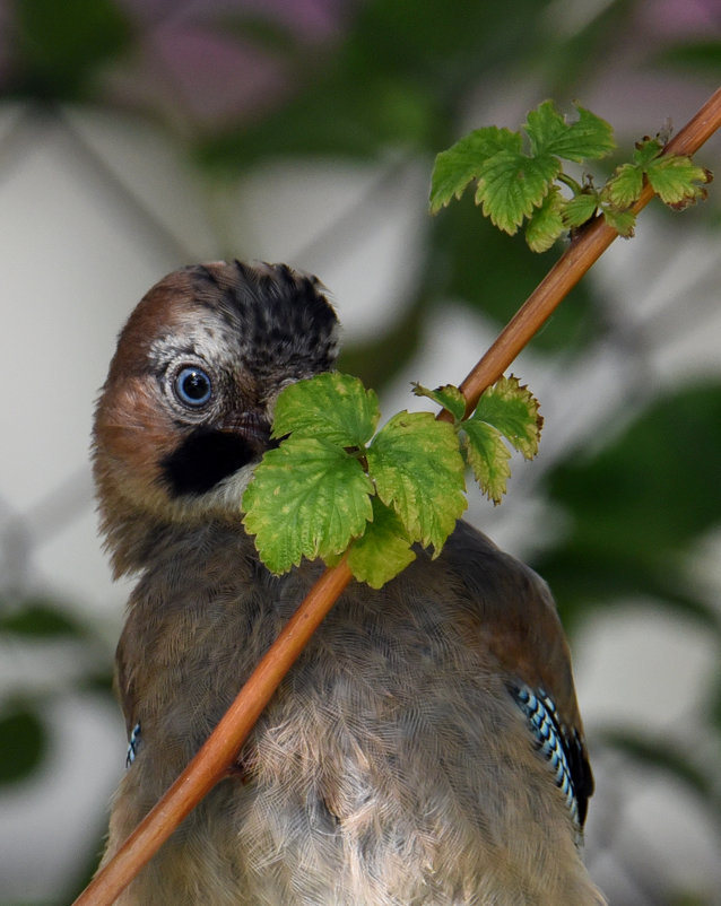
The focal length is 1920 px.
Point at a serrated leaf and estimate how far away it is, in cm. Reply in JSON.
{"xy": [419, 475], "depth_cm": 40.8}
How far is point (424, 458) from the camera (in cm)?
41.0
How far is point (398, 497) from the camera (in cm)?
40.7
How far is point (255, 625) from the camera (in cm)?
54.3
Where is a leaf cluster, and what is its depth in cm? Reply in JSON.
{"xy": [379, 471], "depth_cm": 40.9}
